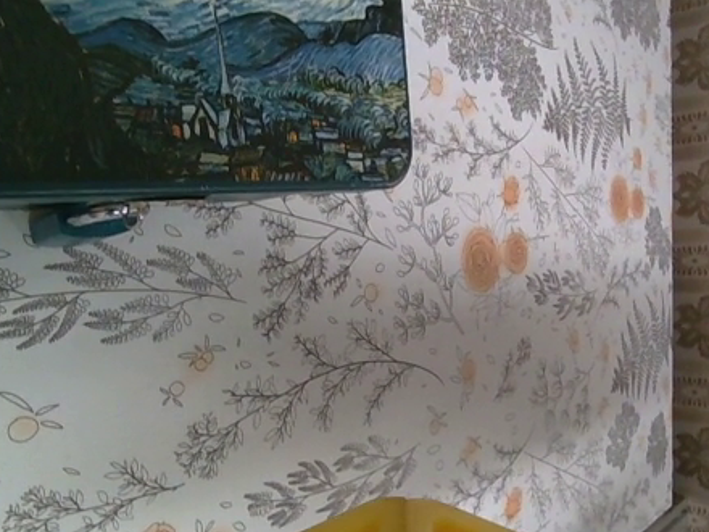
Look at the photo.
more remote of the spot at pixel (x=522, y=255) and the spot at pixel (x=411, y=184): spot at pixel (x=522, y=255)
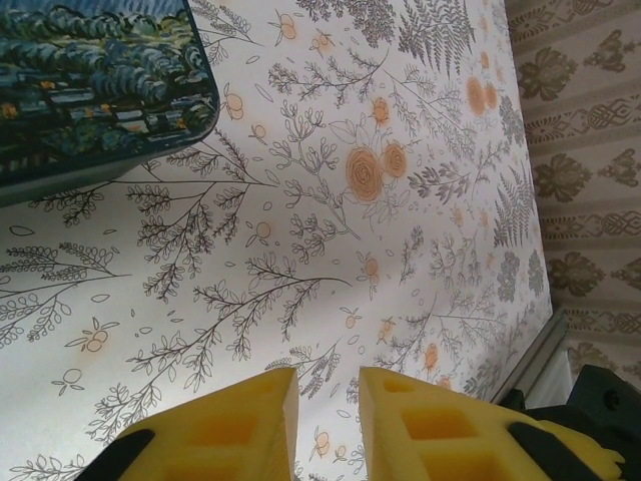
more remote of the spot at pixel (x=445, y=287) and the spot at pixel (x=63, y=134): spot at pixel (x=445, y=287)
